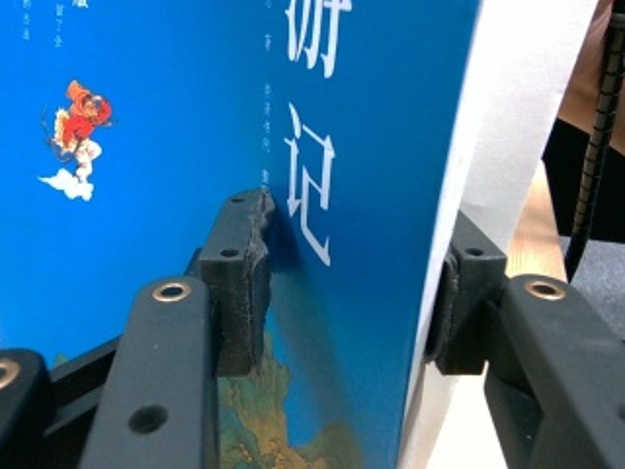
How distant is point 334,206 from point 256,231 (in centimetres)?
1.9

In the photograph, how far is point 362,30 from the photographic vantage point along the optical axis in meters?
0.082

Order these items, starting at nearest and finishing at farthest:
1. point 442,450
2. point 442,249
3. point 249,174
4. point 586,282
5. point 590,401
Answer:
point 590,401 < point 442,249 < point 249,174 < point 442,450 < point 586,282

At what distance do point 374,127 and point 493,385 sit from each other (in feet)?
0.170

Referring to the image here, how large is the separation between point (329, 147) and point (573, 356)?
5.6 centimetres

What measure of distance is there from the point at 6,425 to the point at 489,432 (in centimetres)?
20.9

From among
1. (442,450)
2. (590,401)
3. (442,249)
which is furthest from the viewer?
(442,450)

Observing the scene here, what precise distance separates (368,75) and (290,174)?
0.118ft

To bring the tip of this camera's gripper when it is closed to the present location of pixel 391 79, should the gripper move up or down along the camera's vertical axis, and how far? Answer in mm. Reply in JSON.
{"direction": "up", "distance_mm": 28}

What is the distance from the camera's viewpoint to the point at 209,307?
0.237 ft

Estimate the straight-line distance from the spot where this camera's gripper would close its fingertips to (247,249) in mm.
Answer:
36

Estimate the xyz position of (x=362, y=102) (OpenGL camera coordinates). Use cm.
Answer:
(0.9, 2.4, -7.6)

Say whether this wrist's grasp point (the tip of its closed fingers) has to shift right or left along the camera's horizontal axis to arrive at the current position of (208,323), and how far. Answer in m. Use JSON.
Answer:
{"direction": "left", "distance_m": 0.025}

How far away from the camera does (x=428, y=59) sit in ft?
0.207

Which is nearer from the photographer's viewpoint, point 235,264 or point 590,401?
point 590,401

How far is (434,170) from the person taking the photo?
0.217 ft

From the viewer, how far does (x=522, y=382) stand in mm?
72

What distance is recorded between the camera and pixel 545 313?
68 mm

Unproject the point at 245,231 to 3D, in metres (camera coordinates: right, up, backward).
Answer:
(-0.014, 0.001, -0.090)

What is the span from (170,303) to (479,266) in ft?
0.183

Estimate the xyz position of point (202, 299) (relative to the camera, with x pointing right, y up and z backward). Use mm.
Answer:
(-19, -11, -73)

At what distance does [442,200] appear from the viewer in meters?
0.067

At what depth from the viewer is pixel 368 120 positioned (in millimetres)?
75

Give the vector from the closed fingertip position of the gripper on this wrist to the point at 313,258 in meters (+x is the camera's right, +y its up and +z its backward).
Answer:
(-0.008, -0.004, 0.014)

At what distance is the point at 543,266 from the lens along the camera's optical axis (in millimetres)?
309

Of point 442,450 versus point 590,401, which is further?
point 442,450

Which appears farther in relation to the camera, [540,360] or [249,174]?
[249,174]
